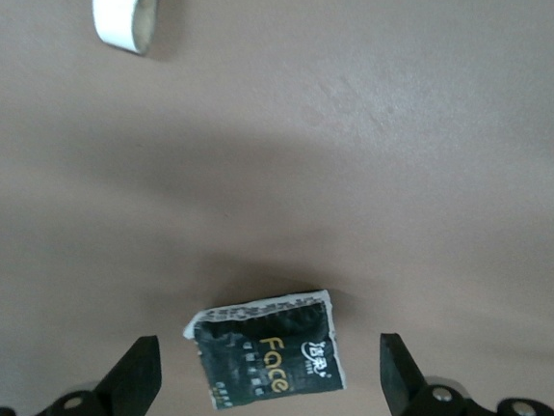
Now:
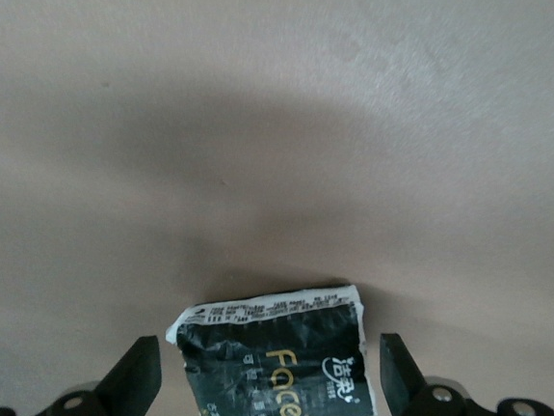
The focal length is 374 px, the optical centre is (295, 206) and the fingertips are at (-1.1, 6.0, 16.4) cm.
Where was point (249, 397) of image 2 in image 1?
[248, 375]
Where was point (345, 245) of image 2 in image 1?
[318, 259]
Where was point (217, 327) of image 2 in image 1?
[223, 323]
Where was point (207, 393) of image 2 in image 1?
[217, 373]
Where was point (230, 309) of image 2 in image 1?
[233, 310]
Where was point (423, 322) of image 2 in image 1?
[383, 318]
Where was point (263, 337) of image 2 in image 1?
[258, 328]
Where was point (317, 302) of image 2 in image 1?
[298, 302]
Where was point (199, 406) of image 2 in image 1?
[211, 385]
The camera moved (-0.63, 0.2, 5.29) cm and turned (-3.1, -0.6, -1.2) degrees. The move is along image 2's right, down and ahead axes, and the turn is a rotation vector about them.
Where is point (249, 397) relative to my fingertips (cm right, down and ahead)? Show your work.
In image 1: (248, 375)
Lens distortion: small
With the camera's turn undone = (248, 375) rotated by (3.1, 0.6, 1.2) degrees = (250, 350)
Disparity in y = 350 - 397 = -47 px
Pixels from centre = 350 - 206 = 144 px
Depth = (focal length · move down - pixels from centre · move ahead) / disparity = (374 · 0.2 - 144 · 5.29) / (-47) = (74.8 - 761.76) / (-47) = -686.96 / (-47) = 14.6 cm
Right of the camera = (x - centre x) · depth / focal length = (249 - 295) · 14.6 / 374 = -1.8 cm
Down from the camera = (y - centre y) · depth / focal length = (397 - 206) · 14.6 / 374 = 7.5 cm
From the fingertips = (right, down, depth) - fingertips = (-1.8, 7.5, 14.6) - (-1.1, 6.0, 16.4) = (-0.7, 1.5, -1.8) cm
Between the fingers? maybe
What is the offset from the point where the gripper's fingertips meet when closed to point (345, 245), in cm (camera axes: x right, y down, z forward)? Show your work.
In image 1: (318, 259)
Lens distortion: small
With the camera's turn undone = (318, 259) rotated by (3.1, 0.6, 1.2) degrees = (321, 239)
Disparity in x = 321 - 345 = -24 px
Pixels from centre = 321 - 295 = 26 px
Depth = (focal length · move right - pixels from centre · move ahead) / disparity = (374 · (-0.63) - 26 · 5.29) / (-24) = (-235.62 - 137.54) / (-24) = -373.16 / (-24) = 15.5 cm
Right of the camera = (x - centre x) · depth / focal length = (345 - 295) · 15.5 / 374 = 2.1 cm
Down from the camera = (y - centre y) · depth / focal length = (245 - 206) · 15.5 / 374 = 1.6 cm
From the fingertips = (right, down, depth) - fingertips = (2.1, 1.6, 15.5) - (-1.1, 6.0, 16.4) = (3.2, -4.4, -0.9) cm
Between the fingers? no
